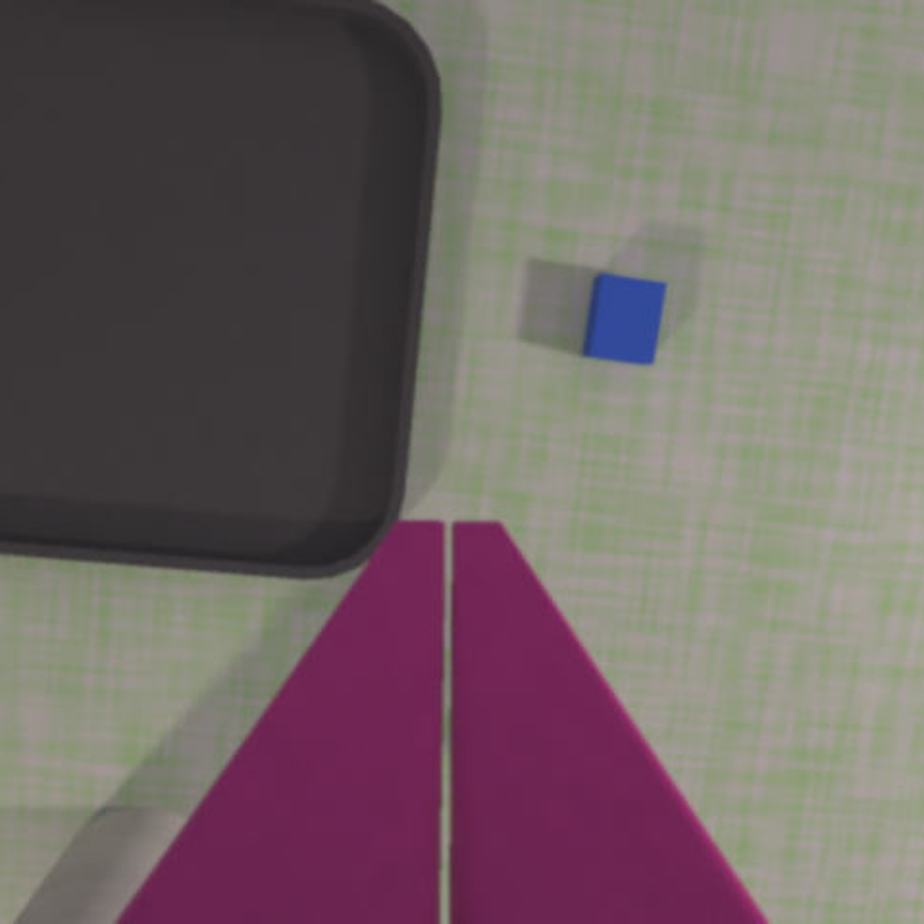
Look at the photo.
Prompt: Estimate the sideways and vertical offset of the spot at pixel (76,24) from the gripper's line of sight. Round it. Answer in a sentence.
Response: To line the gripper up with the spot at pixel (76,24), it should move 13 centimetres left and 5 centimetres up.

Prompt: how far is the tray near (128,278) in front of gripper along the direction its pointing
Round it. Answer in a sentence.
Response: The forward distance from the fingertips along the tool axis to the tray near (128,278) is 20 centimetres.

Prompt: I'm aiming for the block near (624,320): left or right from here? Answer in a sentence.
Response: To line up with the block near (624,320), the gripper must shift right.

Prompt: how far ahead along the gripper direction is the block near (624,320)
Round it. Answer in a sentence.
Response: The approach-axis offset between the TCP and the block near (624,320) is 20 centimetres.

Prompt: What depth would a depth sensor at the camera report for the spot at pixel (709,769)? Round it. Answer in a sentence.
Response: The z-distance from the camera to the spot at pixel (709,769) is 33 centimetres.

